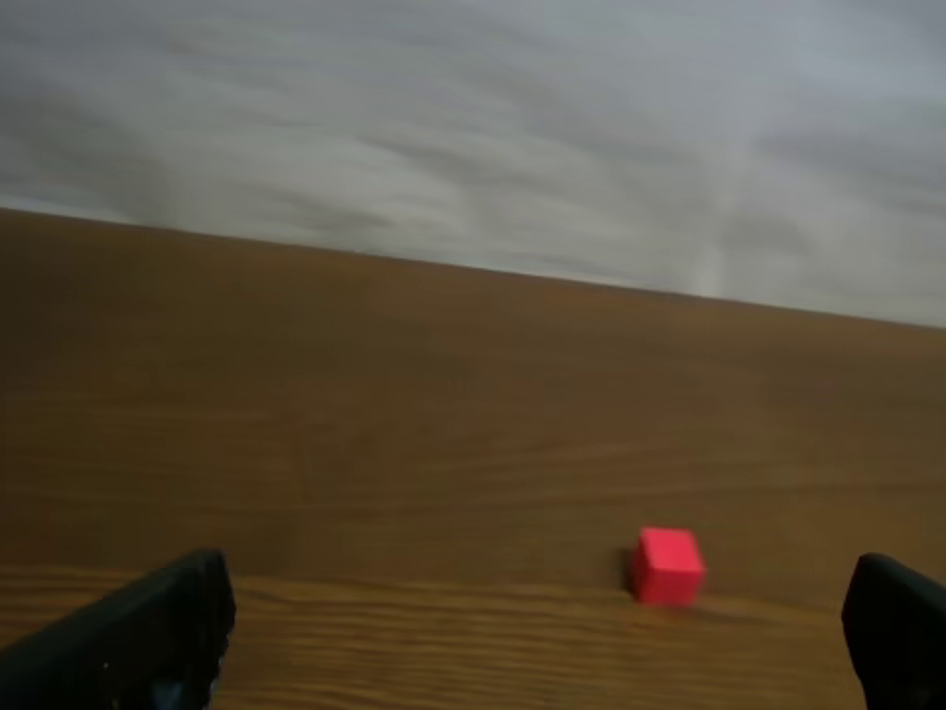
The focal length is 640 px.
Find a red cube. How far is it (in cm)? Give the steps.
Pixel: (669, 570)
Endpoints: (669, 529), (669, 604)
Span in the image = 604 - 529 = 75 px
Physical span ≈ 3.6 cm
Depth = focal length * physical span / span in the image = 640 * 3.6 / 75 = 30.7 cm
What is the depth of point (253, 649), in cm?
26.2
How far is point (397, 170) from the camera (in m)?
0.593
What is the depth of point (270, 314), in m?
0.498
